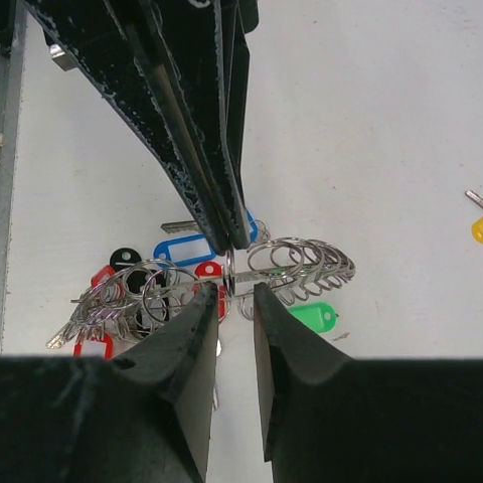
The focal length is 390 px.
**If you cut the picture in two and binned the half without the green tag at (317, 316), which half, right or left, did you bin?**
Left.

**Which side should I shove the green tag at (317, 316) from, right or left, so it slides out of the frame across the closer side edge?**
Left.

